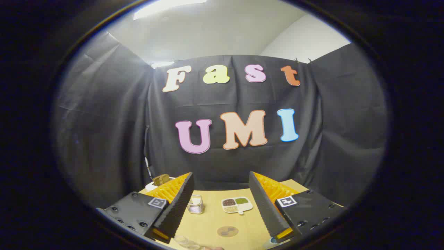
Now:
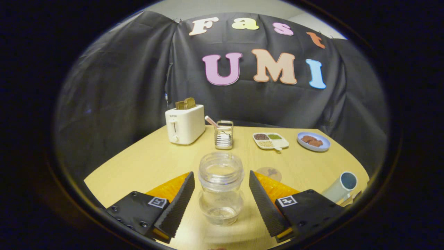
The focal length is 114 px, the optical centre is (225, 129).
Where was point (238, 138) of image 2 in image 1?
[208, 203]
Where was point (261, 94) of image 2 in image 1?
[233, 159]
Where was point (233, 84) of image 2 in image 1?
[205, 152]
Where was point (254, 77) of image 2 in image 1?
[224, 146]
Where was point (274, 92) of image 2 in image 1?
[245, 155]
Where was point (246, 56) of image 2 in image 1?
[215, 122]
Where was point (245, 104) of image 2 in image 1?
[217, 169]
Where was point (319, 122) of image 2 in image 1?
[294, 171]
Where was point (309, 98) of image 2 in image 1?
[281, 152]
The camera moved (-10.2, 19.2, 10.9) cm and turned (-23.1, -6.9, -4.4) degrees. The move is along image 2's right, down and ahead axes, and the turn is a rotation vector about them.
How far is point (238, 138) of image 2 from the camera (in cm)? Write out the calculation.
Same point in image 1: (208, 203)
Lens distortion: too large to triangulate
Depth ~ 50.2 cm
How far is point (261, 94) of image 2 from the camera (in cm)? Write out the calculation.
Same point in image 1: (233, 159)
Lens distortion: too large to triangulate
Depth ~ 69.7 cm
